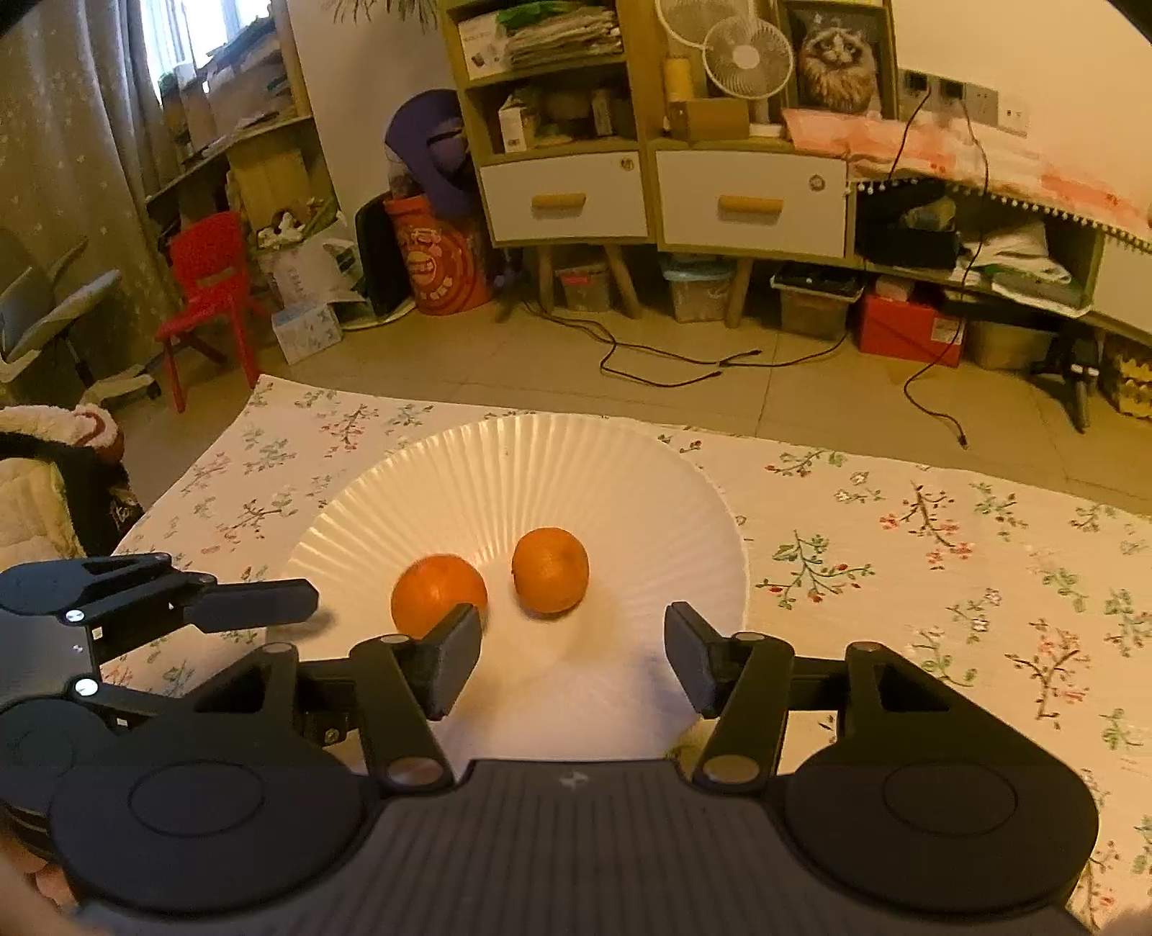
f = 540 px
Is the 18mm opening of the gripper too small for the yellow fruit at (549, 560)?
yes

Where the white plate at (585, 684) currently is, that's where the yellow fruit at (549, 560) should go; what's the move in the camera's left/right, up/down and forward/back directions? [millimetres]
right by 15mm, down by 48mm, back by 21mm

